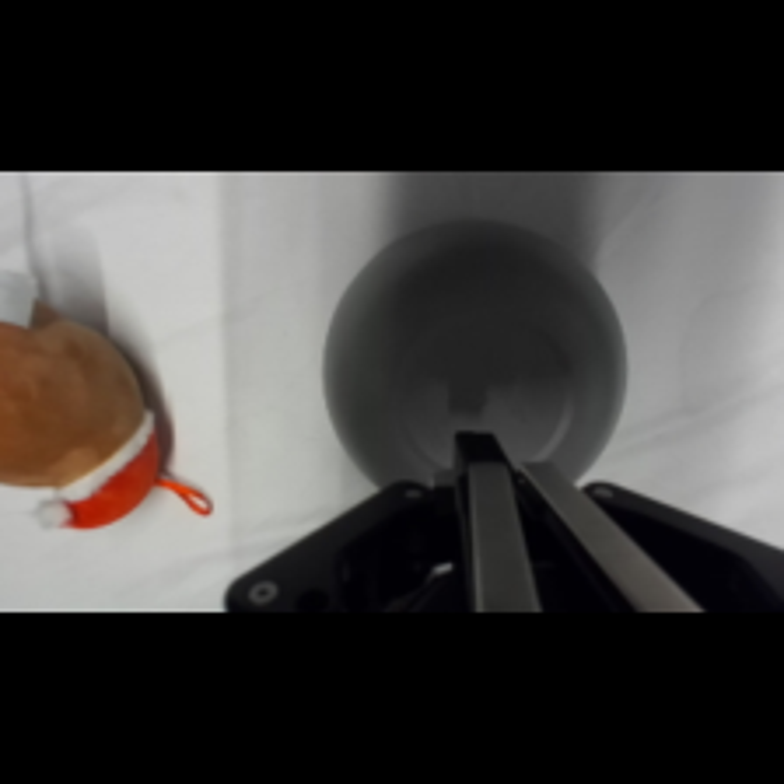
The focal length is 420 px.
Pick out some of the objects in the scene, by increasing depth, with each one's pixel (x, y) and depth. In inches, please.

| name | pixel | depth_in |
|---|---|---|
| gray bowl | [470, 323] | 7.6 |
| brown plush toy | [78, 435] | 8.2 |

